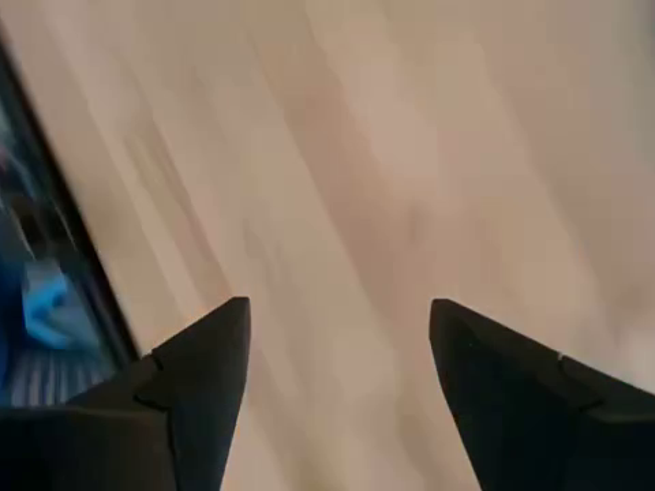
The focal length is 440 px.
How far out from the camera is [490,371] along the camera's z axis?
0.081 metres

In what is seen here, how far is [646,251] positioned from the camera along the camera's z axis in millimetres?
299

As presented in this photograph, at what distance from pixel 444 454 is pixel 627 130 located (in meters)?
0.254

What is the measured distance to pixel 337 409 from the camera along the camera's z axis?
33.5 centimetres

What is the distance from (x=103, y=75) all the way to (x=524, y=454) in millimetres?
394

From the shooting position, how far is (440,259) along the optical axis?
0.319 meters

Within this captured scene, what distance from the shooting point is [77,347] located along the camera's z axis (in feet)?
1.177

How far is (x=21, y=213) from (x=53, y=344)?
0.376 ft

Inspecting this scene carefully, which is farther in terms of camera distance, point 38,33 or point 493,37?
point 38,33

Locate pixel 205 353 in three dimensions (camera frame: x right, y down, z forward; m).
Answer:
(-0.021, 0.018, 0.074)

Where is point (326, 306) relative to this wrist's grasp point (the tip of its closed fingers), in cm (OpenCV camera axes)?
(-0.5, 2.8, 22.3)

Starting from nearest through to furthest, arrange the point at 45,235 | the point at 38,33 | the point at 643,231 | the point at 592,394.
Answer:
1. the point at 592,394
2. the point at 643,231
3. the point at 45,235
4. the point at 38,33

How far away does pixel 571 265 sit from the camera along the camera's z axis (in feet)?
1.006

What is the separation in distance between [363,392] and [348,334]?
4.4cm

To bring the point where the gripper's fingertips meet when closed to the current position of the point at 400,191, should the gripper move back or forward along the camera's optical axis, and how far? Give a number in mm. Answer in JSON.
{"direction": "forward", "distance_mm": 211}

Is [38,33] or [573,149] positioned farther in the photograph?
[38,33]

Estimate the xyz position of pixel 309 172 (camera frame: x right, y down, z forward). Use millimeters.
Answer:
(-14, -54, 330)

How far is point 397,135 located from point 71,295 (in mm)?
290

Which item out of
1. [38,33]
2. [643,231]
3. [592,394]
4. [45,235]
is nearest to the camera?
[592,394]

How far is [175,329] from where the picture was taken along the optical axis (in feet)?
1.156

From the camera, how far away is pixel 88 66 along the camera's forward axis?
35.4 centimetres

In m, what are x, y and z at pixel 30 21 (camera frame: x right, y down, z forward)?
(-0.254, -0.192, 0.361)

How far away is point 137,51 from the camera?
1.137ft

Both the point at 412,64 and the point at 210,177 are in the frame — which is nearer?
the point at 412,64

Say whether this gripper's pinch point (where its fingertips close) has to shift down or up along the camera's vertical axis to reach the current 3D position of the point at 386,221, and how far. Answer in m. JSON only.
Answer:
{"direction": "up", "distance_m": 0.035}

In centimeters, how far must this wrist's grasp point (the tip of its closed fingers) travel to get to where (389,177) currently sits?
22.6

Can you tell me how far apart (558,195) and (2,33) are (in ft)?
1.538
